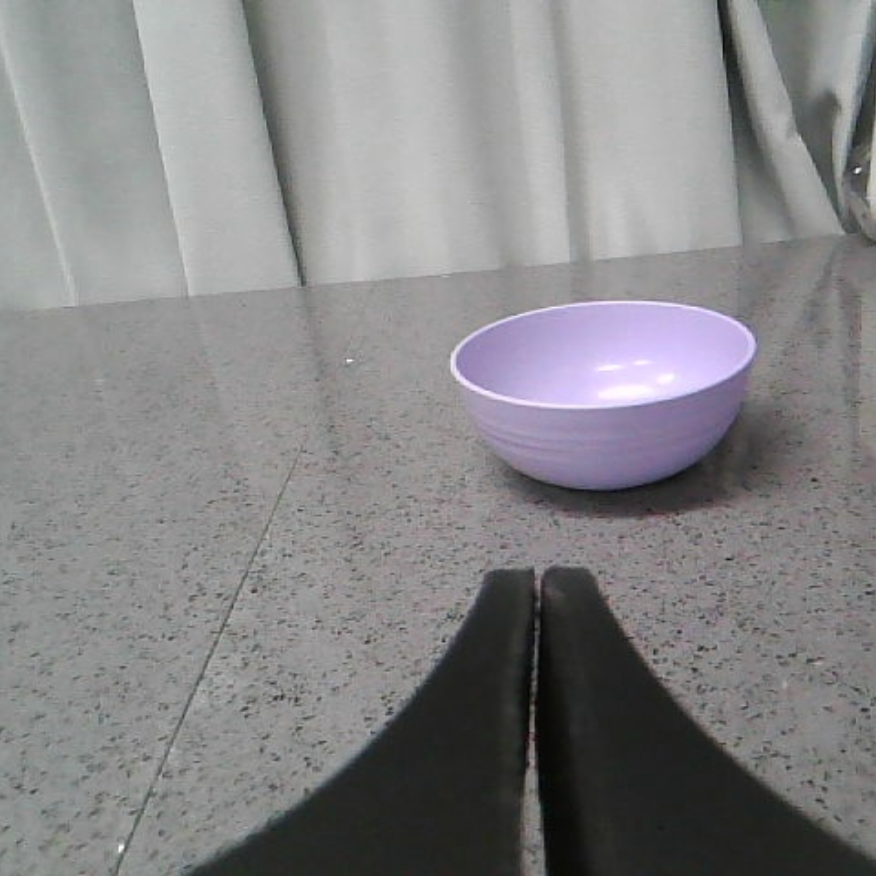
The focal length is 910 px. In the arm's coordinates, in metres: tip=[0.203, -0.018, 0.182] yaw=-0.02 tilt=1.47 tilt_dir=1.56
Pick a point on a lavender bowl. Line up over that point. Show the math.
Lavender bowl: pixel (604, 389)
Where the gripper would land: below the image
Gap right in the image ≈ 0.032 m
Gap up in the image ≈ 0.315 m
Image right, in the arm's axes = (cos(yaw), sin(yaw)) = (cos(-0.02), sin(-0.02)) = (1.000, -0.020)
Image up, in the arm's axes = (-sin(yaw), cos(yaw)) = (0.020, 1.000)
Move = gap right × image right + gap up × image up = 0.032 × (1.000, -0.020) + 0.315 × (0.020, 1.000) = (0.038, 0.314) m
New position = tip + move = (0.203, -0.018) + (0.038, 0.314) = (0.241, 0.296) m
Distance to move = √(0.038² + 0.314²) = 0.316 m
Lined up already (within 0.02 m)? 0.316 ≥ 0.02, so no
